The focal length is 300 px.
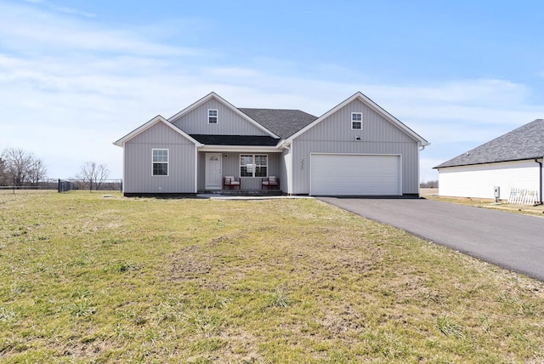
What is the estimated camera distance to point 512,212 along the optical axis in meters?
11.6

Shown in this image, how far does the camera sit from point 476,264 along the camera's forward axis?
493 cm

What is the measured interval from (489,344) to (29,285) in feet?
17.3

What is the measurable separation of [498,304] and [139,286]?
440cm

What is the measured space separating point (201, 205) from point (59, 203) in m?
6.03

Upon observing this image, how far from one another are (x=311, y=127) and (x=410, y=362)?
14195 mm

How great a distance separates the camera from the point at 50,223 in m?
8.13

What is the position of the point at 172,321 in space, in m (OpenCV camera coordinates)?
(-1.02, 1.42, 3.11)

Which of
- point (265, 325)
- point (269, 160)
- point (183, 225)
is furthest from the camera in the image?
point (269, 160)

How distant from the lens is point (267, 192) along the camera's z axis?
59.9ft

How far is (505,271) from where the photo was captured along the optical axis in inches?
180

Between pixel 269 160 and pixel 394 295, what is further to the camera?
pixel 269 160

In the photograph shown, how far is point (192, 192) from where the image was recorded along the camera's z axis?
16.7 m

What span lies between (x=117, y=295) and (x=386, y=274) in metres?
3.63

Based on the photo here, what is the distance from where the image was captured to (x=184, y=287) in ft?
12.7

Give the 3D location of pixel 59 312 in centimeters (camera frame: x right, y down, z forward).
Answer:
(-227, 140, 325)

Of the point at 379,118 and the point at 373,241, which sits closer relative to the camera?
the point at 373,241

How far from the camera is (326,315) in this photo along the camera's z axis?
3.29 meters

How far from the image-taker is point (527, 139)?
772 inches

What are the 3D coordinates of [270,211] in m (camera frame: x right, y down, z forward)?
(-0.04, 1.01, 10.45)

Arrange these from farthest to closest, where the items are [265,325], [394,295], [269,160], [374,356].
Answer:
[269,160]
[394,295]
[265,325]
[374,356]

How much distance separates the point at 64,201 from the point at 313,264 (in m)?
13.5

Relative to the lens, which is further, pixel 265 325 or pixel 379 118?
pixel 379 118
